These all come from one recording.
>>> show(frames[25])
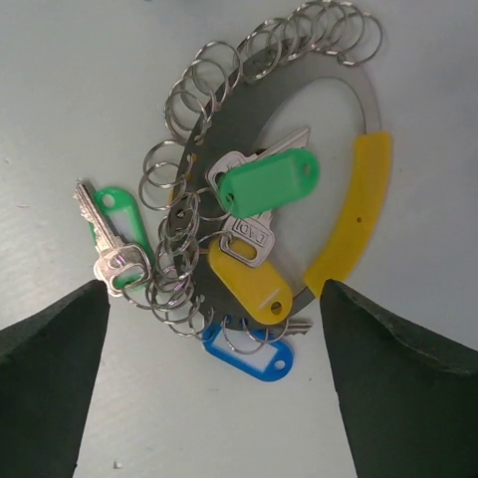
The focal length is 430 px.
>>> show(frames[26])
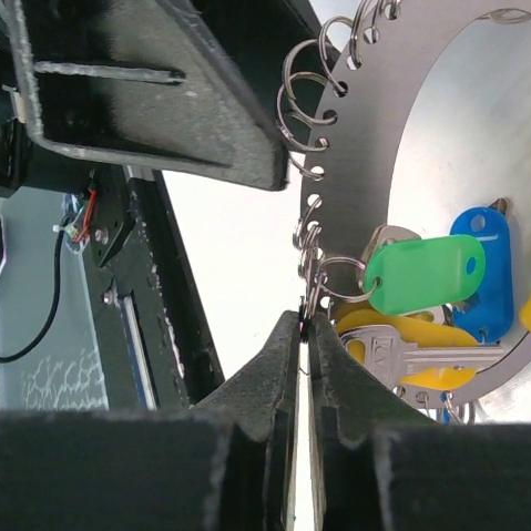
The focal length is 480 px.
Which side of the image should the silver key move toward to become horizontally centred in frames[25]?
Right.
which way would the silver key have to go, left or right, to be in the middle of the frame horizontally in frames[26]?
Left.
